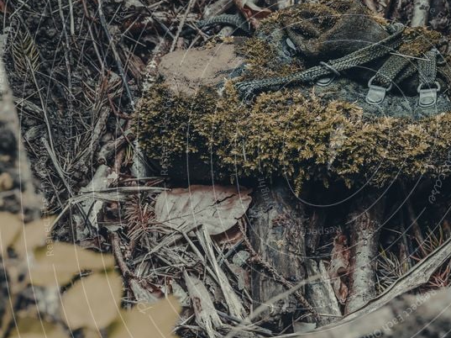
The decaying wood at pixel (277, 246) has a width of 34mm.
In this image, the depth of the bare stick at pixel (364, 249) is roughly 578mm.
